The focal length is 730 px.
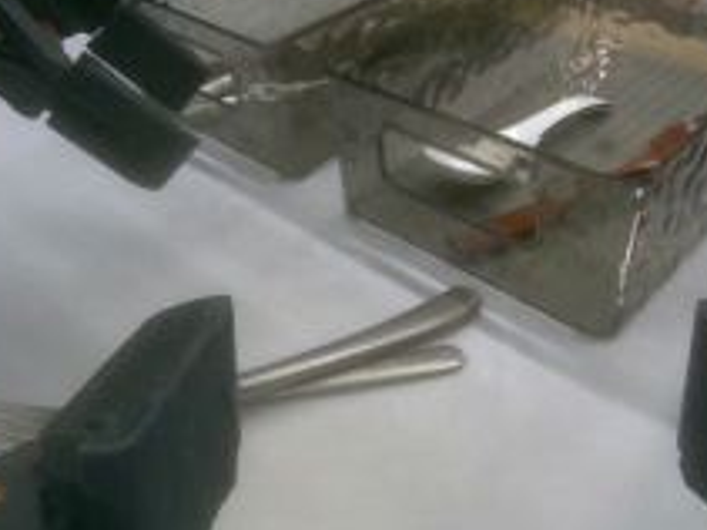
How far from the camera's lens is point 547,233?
0.890ft

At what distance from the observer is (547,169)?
10.00 inches

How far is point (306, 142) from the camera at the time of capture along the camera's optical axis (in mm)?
388

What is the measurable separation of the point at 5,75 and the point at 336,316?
157 millimetres

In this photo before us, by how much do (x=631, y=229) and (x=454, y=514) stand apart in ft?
0.375

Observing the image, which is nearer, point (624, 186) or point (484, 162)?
point (624, 186)

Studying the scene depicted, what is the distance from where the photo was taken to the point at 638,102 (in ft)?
1.380

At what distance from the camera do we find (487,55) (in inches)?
15.88

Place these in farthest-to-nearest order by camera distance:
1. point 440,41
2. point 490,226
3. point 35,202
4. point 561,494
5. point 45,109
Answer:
point 35,202 → point 440,41 → point 490,226 → point 561,494 → point 45,109

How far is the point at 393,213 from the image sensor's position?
339 millimetres

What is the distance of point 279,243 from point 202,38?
0.375ft

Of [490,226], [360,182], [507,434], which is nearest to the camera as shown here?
[507,434]

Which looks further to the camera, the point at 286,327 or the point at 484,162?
the point at 286,327

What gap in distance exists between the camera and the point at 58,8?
0.266 m

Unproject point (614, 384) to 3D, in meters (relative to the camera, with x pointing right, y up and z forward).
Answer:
(0.099, -0.045, 0.269)

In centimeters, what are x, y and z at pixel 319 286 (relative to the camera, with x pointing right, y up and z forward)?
(-1.4, -1.0, 32.8)

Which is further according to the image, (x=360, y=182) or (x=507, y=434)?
(x=360, y=182)

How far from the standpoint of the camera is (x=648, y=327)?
0.289 meters

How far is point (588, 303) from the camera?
27.9 cm

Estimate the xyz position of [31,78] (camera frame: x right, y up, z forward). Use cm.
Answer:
(-8.8, 5.1, 20.6)

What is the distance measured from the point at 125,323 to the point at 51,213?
0.347 feet

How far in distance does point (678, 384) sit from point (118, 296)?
241 millimetres

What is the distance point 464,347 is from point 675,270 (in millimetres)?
101
